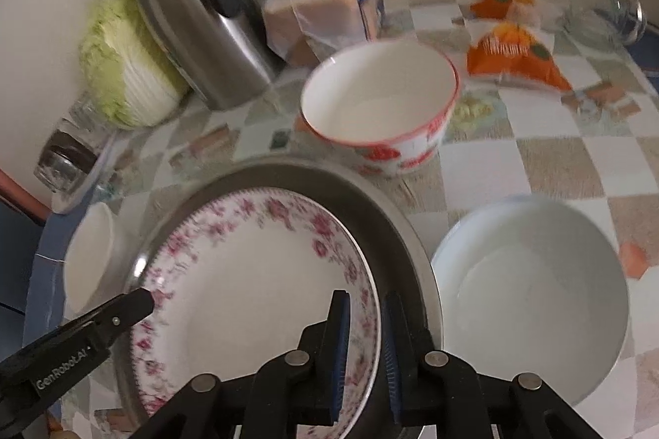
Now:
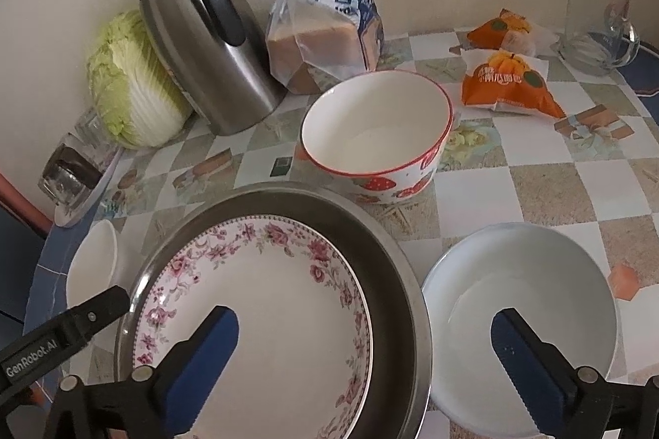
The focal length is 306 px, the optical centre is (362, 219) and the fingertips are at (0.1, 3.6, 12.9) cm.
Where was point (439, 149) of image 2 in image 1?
[445, 118]
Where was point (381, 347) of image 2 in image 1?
[389, 325]
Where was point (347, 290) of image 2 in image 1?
[353, 266]
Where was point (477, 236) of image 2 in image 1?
[487, 209]
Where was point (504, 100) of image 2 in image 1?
[510, 71]
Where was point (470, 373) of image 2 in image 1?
[480, 349]
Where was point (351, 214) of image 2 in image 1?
[354, 185]
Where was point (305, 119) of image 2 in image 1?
[304, 90]
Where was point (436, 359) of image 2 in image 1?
[445, 336]
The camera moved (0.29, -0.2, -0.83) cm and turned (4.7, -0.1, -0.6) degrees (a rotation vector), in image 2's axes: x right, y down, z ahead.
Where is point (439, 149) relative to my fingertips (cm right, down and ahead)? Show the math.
Same point in image 1: (445, 118)
Lens distortion: small
Without the rotation = (445, 118) rotated by (-4.7, 0.1, 0.6) degrees = (445, 146)
Parallax in x = 445 − 439 = 6 px, too small to triangulate
Depth ≈ 19.5 cm
Right of the camera ≈ 5.1 cm
Down from the camera ≈ -4.6 cm
From the fingertips = (right, down, depth) − fingertips = (5.1, -4.6, 19.5) − (0.1, 3.6, 12.9) = (5.0, -8.2, 6.6) cm
Would the fingertips close on that exact spot? no
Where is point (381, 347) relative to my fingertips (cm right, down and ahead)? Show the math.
Same point in image 1: (389, 325)
Lens distortion: small
Without the rotation = (389, 325) rotated by (-4.7, 0.1, 0.6) degrees = (389, 354)
Parallax in x = 389 − 381 = 8 px, too small to triangulate
Depth ≈ 14.0 cm
Right of the camera ≈ 1.0 cm
Down from the camera ≈ 6.3 cm
From the fingertips = (right, down, depth) − fingertips = (1.0, 6.3, 14.0) − (0.1, 3.6, 12.9) = (0.9, 2.7, 1.1) cm
Would the fingertips close on that exact spot? no
